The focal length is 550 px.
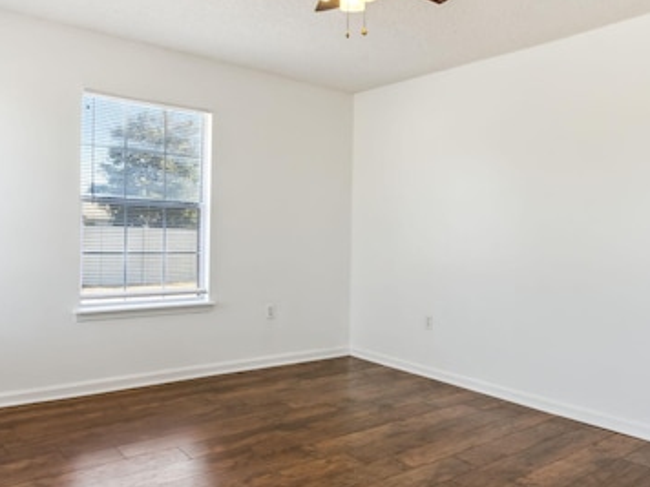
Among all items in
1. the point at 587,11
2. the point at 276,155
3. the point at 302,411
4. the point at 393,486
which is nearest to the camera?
the point at 393,486

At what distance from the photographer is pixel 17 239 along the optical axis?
12.7 feet

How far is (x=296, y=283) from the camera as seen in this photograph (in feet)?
16.6

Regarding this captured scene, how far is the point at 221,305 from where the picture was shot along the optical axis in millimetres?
4677

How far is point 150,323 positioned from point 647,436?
3.50m

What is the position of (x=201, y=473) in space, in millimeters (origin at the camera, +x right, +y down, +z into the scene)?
(-580, 1113, 2755)

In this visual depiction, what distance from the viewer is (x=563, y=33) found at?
3.48 meters

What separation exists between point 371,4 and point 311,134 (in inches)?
78.2

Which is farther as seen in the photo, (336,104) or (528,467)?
(336,104)

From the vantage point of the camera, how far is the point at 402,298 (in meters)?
4.81

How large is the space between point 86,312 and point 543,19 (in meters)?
3.60

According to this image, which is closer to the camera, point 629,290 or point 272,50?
point 629,290

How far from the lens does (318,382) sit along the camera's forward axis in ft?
14.4

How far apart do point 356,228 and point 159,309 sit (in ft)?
6.35

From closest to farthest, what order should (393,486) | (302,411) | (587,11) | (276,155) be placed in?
(393,486)
(587,11)
(302,411)
(276,155)

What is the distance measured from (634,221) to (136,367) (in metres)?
3.62

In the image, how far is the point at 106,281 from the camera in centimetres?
427

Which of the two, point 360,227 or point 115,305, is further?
point 360,227

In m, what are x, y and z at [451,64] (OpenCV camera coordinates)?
(1.01, -1.41, 4.29)

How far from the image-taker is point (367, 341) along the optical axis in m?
5.19

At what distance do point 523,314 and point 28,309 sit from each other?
10.9 ft

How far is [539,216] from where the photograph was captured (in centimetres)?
369

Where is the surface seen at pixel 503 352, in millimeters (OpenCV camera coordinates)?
(1315, 807, 3916)
